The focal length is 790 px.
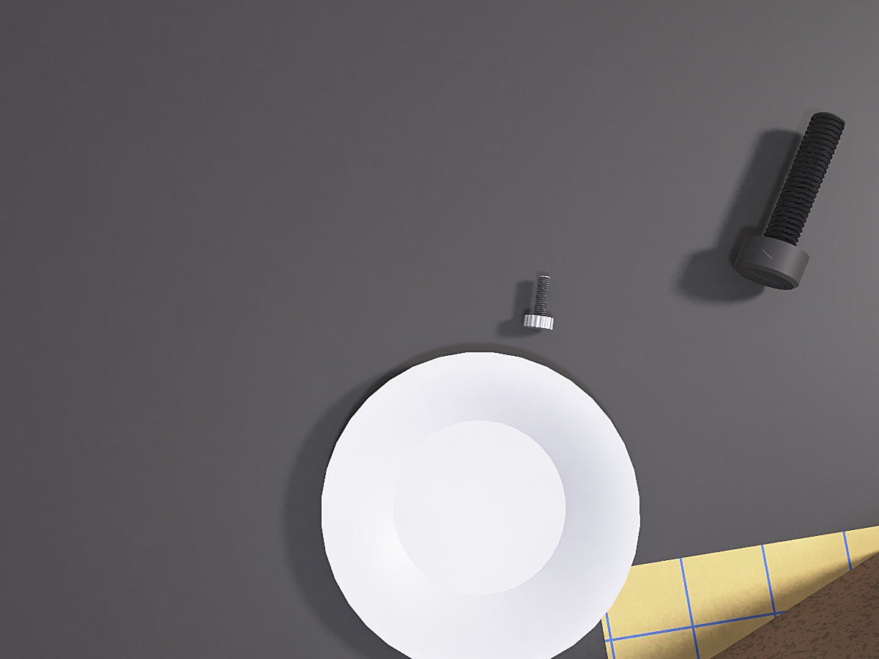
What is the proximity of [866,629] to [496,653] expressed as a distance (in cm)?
15.9

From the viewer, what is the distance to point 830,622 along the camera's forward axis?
0.351m

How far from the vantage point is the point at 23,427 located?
0.392 meters

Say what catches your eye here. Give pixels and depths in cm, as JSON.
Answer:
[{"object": "plate", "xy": [480, 510], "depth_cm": 38.2}]

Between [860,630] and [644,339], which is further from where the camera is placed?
[644,339]

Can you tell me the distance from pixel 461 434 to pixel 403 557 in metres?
0.065

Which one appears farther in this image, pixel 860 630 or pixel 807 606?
pixel 807 606

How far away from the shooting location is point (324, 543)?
1.215 ft

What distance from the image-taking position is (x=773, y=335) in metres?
0.390

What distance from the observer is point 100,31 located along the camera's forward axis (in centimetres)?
40.3

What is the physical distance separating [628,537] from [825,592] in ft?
0.330

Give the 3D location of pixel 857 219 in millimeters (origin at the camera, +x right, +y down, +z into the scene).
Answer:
(208, -55, 393)

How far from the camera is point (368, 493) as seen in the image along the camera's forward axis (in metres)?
0.377

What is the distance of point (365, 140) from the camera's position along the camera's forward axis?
1.306 feet

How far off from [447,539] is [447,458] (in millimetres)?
39

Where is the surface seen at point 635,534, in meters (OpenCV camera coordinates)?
(0.092, 0.096, 0.369)

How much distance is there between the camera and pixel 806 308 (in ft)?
1.281
